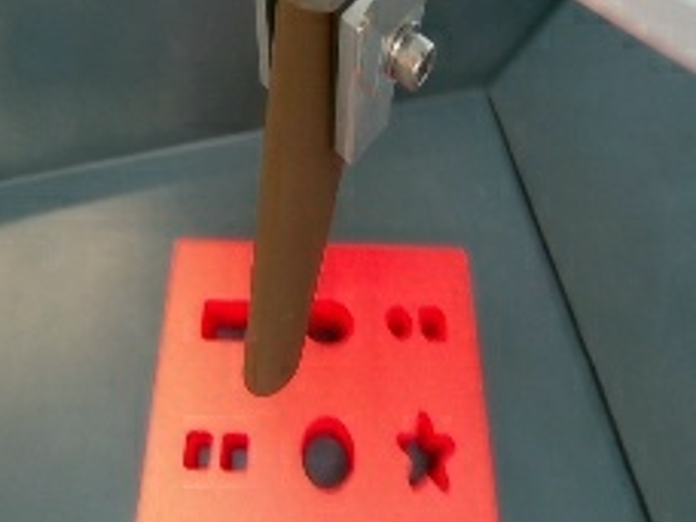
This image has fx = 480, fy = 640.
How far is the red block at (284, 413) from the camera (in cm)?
33.3
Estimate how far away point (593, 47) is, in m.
0.422
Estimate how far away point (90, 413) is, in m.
0.376
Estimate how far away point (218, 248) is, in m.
0.378
